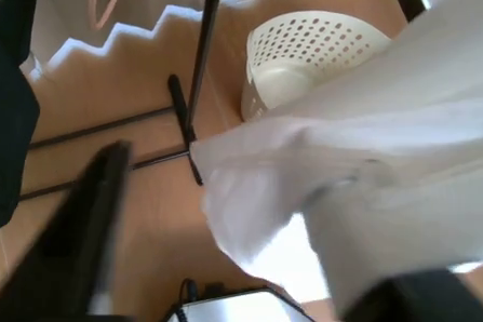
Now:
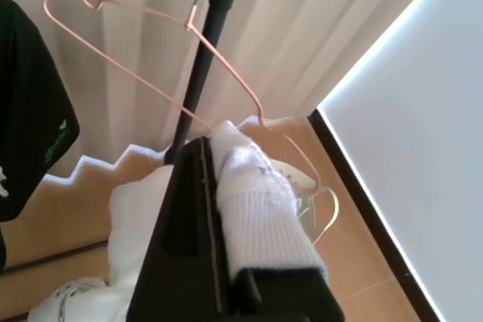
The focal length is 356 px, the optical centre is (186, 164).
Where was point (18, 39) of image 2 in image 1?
out of view
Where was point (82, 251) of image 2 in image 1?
[120, 124]
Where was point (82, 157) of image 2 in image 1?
[117, 24]
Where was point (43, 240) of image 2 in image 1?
[80, 113]
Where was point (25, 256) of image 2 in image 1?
[62, 128]
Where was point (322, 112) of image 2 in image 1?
out of view
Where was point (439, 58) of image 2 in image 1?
out of view
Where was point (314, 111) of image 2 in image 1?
out of view
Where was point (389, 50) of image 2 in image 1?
out of view
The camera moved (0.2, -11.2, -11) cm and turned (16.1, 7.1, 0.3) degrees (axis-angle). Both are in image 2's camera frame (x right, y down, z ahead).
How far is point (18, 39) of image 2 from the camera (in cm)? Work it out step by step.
Same point in image 1: out of view, so can't triangulate
Estimated depth ≈ 45.9 cm
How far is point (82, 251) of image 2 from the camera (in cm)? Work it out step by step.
Same point in image 1: (120, 124)
Lens distortion: small
With the camera's turn undone = (120, 124) rotated by (-16.1, -7.1, -0.3) degrees = (72, 226)
Parallax in y = 226 - 251 = -25 px
Pixels from centre = 226 - 164 = 62 px
Depth = (focal length * move down - pixels from centre * move ahead) / parallax = (356 * (-11.2) - 62 * (-11)) / (-25) = (-3987.2 - (-682)) / (-25) = -3305.2 / (-25) = 132.2 cm
